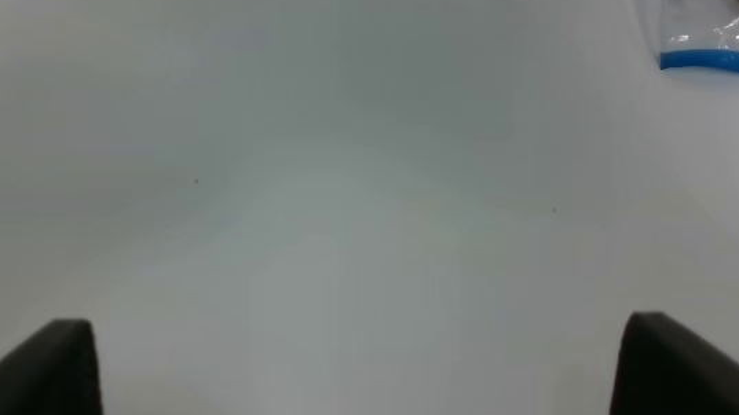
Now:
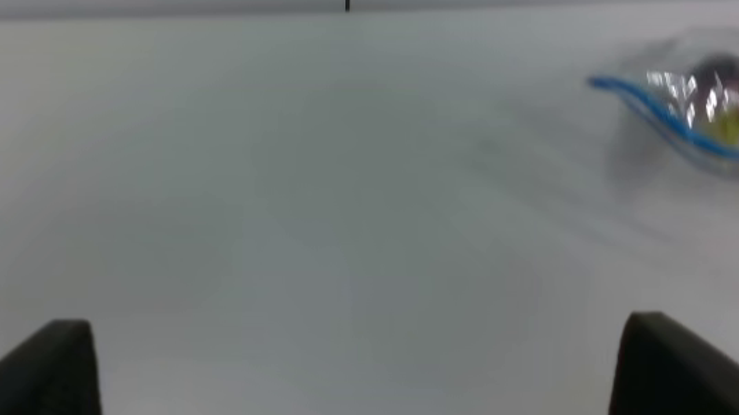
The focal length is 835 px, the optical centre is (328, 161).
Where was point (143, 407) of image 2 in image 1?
[105, 129]
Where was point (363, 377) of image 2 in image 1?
[337, 106]
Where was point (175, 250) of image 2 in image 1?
out of view
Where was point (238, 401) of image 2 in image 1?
[205, 126]
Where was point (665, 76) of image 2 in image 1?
out of view
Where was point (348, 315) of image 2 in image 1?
[323, 50]
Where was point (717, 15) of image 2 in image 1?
out of view
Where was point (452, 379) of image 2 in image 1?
[428, 110]
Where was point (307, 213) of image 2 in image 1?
out of view
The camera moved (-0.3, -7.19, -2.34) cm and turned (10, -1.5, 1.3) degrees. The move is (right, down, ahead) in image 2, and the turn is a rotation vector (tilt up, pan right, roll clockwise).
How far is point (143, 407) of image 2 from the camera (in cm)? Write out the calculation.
Same point in image 1: (105, 129)
Lens distortion: small
With the camera's turn undone = (105, 129) rotated by (-10, 1.5, -1.3) degrees = (127, 280)
Shift in y = 280 - 407 = -127 px
Pixels from centre = 280 - 161 = 119 px
Depth = (focal length * move down - pixels from centre * move ahead) / shift = (835 * (-7.19) - 119 * (-2.34)) / (-127) = (-6003.65 - (-278.46)) / (-127) = -5725.19 / (-127) = 45.1 cm
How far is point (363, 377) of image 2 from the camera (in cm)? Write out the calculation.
Same point in image 1: (337, 106)
Lens distortion: small
With the camera's turn undone = (337, 106) rotated by (-10, 1.5, -1.3) degrees = (359, 252)
Shift in y = 252 - 377 = -125 px
Pixels from centre = 252 - 161 = 91 px
Depth = (focal length * move down - pixels from centre * move ahead) / shift = (835 * (-7.19) - 91 * (-2.34)) / (-125) = (-6003.65 - (-212.94)) / (-125) = -5790.71 / (-125) = 46.3 cm
